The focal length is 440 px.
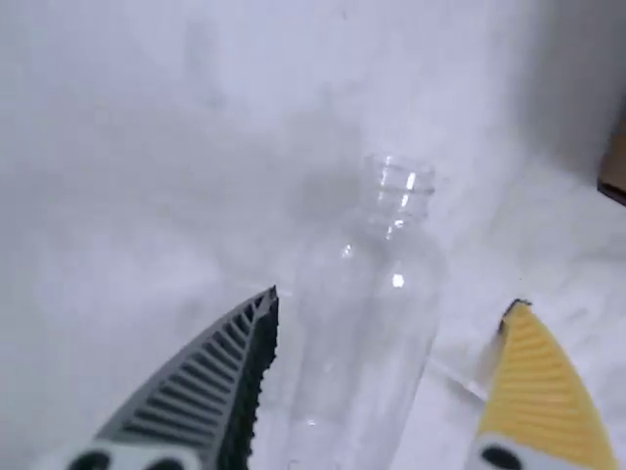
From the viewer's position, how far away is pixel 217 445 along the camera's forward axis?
0.257 feet

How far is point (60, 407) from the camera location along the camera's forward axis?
167 mm

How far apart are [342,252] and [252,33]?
0.227 feet

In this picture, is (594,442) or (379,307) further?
(379,307)

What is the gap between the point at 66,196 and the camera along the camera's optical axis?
0.138 metres

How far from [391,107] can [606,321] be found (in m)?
0.105

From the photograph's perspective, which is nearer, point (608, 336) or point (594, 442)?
point (594, 442)

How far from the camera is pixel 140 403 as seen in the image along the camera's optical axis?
8.5cm

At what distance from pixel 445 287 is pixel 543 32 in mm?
79

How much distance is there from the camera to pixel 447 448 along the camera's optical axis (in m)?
0.173

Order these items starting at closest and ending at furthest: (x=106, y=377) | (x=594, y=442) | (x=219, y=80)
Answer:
(x=594, y=442) < (x=219, y=80) < (x=106, y=377)

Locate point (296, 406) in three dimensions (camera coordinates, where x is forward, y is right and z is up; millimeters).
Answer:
(166, -6, -63)

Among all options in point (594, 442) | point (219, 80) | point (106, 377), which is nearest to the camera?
point (594, 442)

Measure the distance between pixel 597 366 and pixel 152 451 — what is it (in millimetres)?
153

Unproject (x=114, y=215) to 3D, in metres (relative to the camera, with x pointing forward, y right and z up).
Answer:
(0.140, -0.063, 0.007)

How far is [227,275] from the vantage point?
147 millimetres

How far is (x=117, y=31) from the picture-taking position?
0.121 meters

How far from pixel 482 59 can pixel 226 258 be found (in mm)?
96

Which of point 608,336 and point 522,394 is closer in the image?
point 522,394

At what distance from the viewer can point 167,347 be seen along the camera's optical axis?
157mm

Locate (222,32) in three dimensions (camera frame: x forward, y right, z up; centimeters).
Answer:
(12.1, -2.5, 5.6)

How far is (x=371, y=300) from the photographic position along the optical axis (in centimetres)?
14.9

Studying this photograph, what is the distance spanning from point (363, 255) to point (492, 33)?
7.3cm
